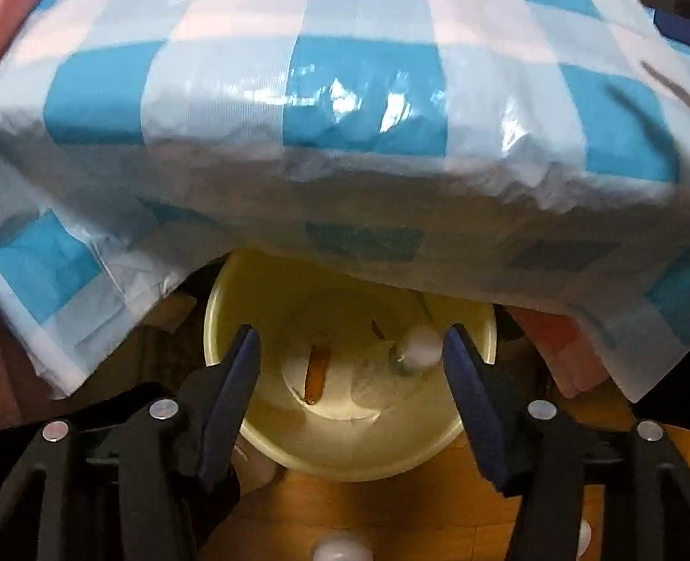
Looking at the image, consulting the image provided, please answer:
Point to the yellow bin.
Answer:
[352,431]

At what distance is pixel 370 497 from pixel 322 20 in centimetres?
52.4

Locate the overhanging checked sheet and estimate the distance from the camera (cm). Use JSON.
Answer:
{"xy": [326, 74], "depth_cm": 12.5}

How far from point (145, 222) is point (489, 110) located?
0.658 ft

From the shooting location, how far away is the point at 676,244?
0.508 ft

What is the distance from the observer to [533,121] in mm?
122

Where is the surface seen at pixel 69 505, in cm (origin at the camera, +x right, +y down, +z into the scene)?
(-4.7, 4.1, 4.7)

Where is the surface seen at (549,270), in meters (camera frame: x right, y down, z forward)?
(0.118, -0.003, 0.204)

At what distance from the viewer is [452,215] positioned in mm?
155

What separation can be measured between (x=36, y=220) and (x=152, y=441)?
0.639 ft

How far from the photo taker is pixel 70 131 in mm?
128

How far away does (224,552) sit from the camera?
442 mm

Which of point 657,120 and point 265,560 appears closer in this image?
point 657,120

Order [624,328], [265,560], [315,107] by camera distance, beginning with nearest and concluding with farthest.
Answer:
[315,107] → [624,328] → [265,560]

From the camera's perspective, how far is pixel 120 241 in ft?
0.71

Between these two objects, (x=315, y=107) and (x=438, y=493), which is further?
(x=438, y=493)

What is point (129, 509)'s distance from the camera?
4.8cm

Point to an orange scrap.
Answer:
(317, 370)

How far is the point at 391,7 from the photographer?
140 mm

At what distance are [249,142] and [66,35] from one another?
0.13m
